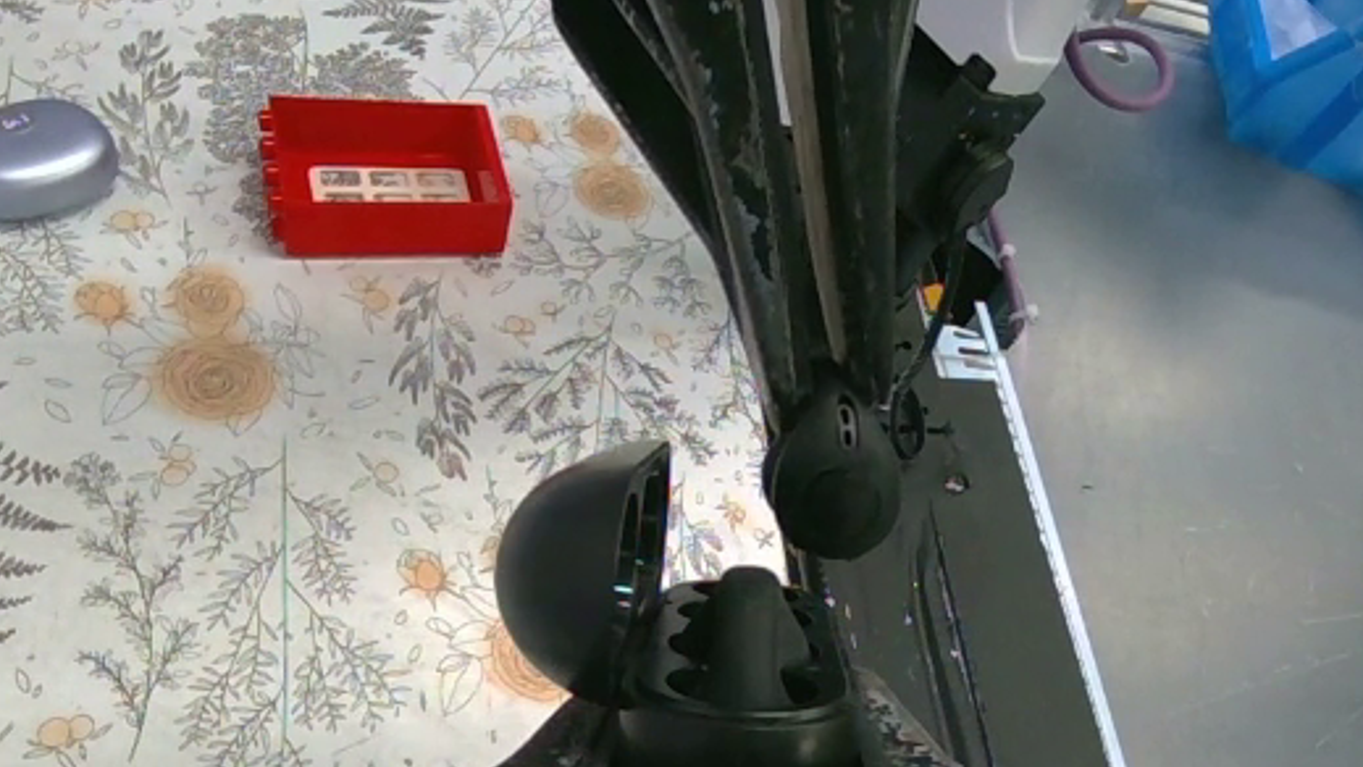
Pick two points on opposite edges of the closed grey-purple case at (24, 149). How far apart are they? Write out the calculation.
True size: about 4.8 cm
Edge pixels: (15, 102), (38, 218)
Apparent size = sqrt((38 - 15)^2 + (218 - 102)^2) = 118 px
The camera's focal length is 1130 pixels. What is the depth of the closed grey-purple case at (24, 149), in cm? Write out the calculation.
Depth = focal length * true size / apparent size = 1130 * 4.8 / 118 = 46.0 cm
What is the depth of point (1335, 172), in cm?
78.9
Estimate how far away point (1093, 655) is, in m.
0.519
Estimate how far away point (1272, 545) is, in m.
0.594
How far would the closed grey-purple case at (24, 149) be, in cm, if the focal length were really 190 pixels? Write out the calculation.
Depth = focal length * true size / apparent size = 190 * 4.8 / 118 = 7.7 cm
